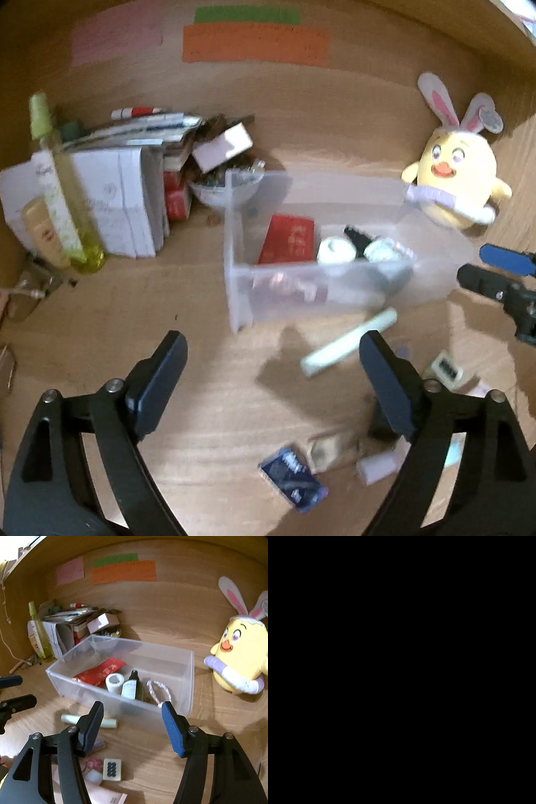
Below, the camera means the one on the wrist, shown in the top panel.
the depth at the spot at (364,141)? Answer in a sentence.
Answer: It's about 0.373m away.
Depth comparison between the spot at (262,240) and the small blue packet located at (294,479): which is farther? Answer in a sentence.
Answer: The spot at (262,240) is more distant.
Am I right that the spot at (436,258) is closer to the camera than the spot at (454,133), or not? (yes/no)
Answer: yes
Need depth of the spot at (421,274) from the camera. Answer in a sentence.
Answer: The spot at (421,274) sits about 0.203m away.
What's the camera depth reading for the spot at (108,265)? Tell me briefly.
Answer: Roughly 0.269m from the viewpoint.
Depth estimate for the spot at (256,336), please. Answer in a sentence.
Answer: It's 0.219m away.
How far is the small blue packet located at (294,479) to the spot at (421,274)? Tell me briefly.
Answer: 0.200m
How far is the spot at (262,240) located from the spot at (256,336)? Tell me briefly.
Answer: Roughly 0.133m.
